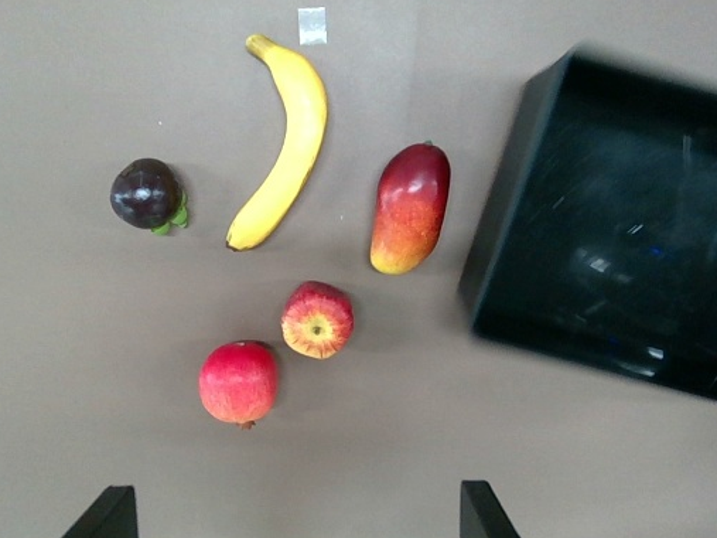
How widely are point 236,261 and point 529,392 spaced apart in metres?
0.337

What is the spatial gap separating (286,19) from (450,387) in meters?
0.393

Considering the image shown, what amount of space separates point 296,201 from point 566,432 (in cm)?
38.5

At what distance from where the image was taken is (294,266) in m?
0.542

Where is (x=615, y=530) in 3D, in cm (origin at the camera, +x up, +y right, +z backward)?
(-30.6, 30.2, -64.0)

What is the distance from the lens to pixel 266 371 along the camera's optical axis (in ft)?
1.703

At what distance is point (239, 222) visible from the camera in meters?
0.503

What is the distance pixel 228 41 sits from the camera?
0.486 meters

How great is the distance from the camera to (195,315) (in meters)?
0.550

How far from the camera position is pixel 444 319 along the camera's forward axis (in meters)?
0.563

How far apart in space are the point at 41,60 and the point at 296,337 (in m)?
0.337

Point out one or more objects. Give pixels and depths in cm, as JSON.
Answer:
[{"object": "box", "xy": [644, 239], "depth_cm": 54.8}]

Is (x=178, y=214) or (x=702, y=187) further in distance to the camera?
(x=702, y=187)

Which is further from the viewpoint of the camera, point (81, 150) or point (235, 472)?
point (235, 472)

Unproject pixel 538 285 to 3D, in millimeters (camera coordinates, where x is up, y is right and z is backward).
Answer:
(-17, 179, -556)

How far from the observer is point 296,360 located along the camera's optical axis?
1.863 feet

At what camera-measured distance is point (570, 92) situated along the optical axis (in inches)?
19.77

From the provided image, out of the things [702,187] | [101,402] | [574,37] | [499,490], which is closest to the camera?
[574,37]
